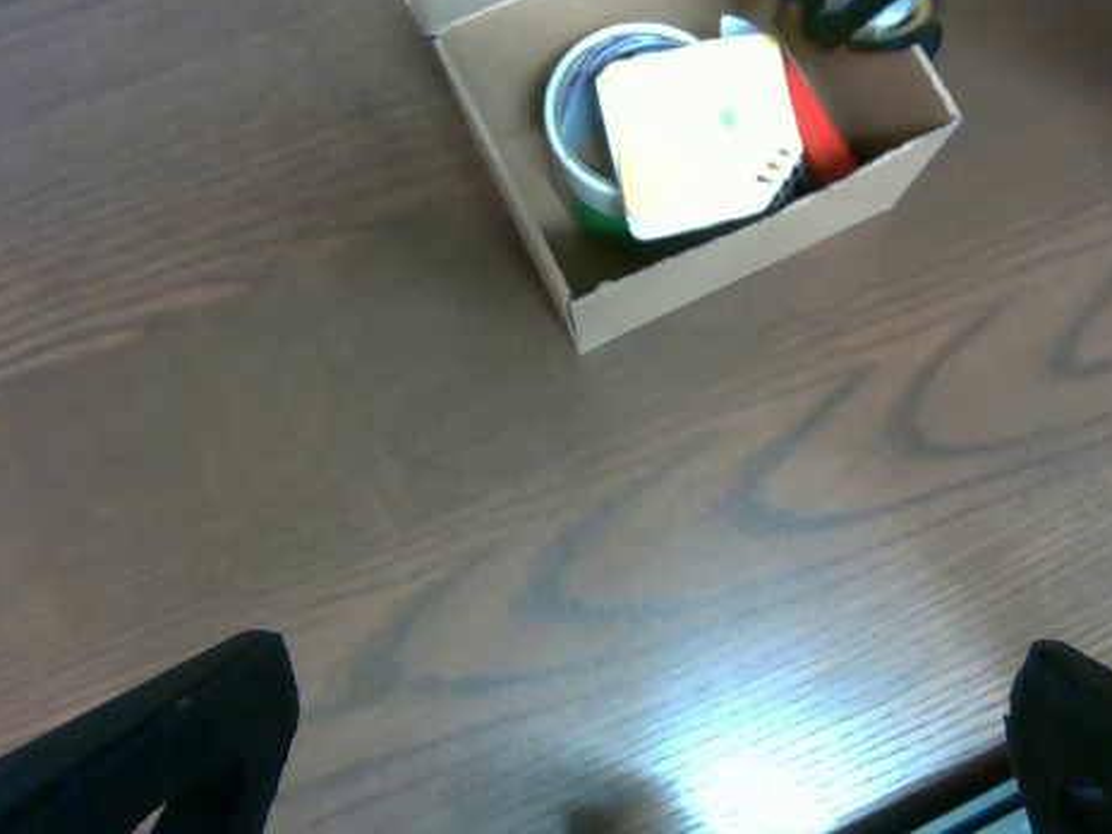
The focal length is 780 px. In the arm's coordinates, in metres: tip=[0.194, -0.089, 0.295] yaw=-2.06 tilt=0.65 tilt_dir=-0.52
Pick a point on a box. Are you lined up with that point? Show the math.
Box: pixel (502, 17)
Spot straight below the gripper: (627, 584)
Gap right in the image ≈ -0.061 m
Gap up in the image ≈ 0.250 m
Image right, in the arm's axes = (cos(yaw), sin(yaw)) = (cos(-2.06), sin(-2.06)) = (-0.470, -0.883)
Image up, in the arm's axes = (-sin(yaw), cos(yaw)) = (0.883, -0.470)
Move = gap right · image right + gap up · image up = -0.061 · (-0.470, -0.883) + 0.250 · (0.883, -0.470) = (0.249, -0.064) m
Goal = tip + move = (0.194, -0.089) + (0.249, -0.064) = (0.443, -0.153) m
Length of the move = √(0.249² + (-0.064)²) = 0.257 m
Lined up (within 0.02 m)? 0.257 ≥ 0.02, so no
